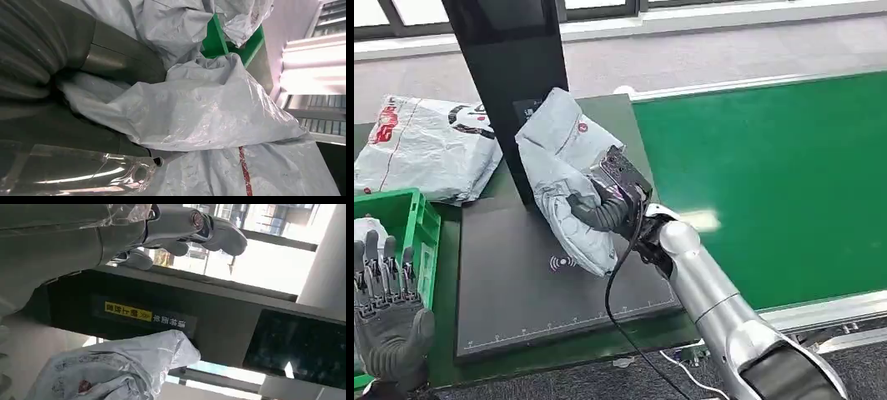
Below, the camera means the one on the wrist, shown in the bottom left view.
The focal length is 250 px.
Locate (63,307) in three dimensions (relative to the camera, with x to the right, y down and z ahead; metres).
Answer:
(-0.224, 0.012, 0.514)

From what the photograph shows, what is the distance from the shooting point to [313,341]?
0.43m

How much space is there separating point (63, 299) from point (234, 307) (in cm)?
33.7

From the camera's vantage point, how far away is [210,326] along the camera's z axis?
1.530 feet

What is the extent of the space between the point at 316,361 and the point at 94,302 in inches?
17.31

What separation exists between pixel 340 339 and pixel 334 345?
0.02 m

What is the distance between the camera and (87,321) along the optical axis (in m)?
0.52

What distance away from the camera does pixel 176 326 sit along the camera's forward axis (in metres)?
0.48

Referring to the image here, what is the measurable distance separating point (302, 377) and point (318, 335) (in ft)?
0.32

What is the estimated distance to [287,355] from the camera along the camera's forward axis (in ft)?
1.50

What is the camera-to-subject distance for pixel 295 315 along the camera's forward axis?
424 millimetres

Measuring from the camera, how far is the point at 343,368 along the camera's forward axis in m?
0.44

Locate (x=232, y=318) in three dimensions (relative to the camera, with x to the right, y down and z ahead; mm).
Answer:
(109, 30, 452)

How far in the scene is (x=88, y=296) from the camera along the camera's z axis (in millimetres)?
493

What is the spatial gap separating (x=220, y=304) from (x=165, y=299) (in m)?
0.10

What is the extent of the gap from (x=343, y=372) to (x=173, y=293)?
0.35m

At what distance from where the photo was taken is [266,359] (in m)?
0.47

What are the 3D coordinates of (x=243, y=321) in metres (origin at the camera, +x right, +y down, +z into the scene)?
(0.130, 0.037, 0.450)
